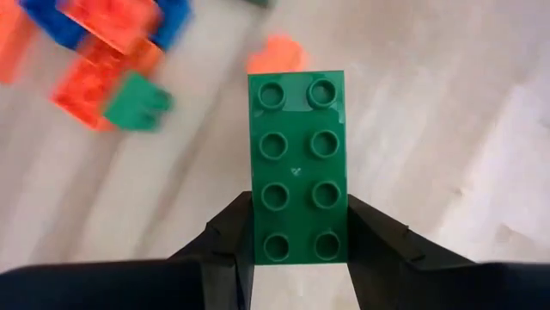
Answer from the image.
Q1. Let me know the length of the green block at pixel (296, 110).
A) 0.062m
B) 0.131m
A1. A

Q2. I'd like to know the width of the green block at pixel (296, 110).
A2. 0.031m

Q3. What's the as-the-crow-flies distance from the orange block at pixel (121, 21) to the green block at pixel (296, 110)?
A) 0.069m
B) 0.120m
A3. B

